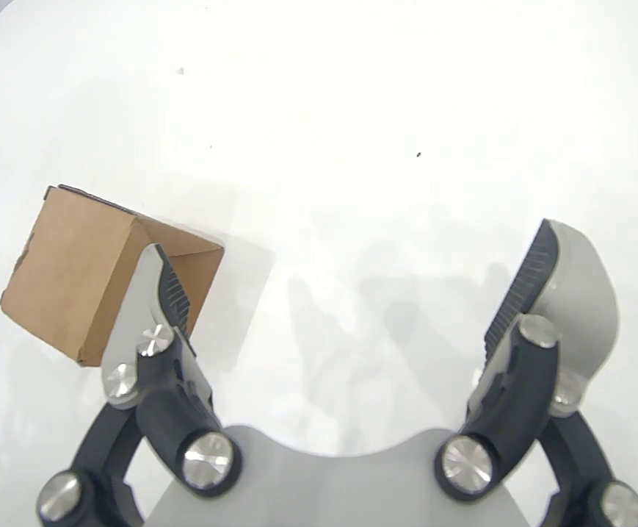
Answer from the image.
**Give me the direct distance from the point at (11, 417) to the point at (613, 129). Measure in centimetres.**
I get 48.9 centimetres.

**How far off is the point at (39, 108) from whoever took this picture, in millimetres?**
About 407 millimetres from the camera.

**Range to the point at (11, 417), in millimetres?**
Depth: 298 millimetres.

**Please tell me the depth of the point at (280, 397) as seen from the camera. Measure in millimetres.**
The camera is 223 millimetres from the point at (280, 397).

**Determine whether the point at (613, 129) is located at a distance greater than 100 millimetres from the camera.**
yes

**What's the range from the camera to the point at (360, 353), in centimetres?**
Somewhere near 21.1 centimetres.

